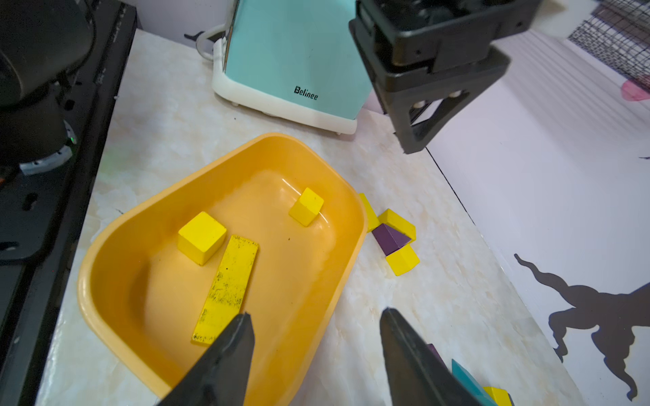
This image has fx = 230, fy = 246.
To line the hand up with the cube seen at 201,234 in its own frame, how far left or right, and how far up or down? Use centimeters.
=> Left: 11 cm / down: 3 cm.
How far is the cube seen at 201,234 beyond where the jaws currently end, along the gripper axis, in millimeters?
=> Approx. 106 mm.
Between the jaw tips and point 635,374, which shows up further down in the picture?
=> Point 635,374.
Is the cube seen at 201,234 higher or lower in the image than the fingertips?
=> Higher.
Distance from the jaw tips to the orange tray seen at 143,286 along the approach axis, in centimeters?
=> Approx. 7 cm.
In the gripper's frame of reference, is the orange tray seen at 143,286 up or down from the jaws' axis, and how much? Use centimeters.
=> Down: 6 cm.
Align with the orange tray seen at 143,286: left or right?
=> Left.
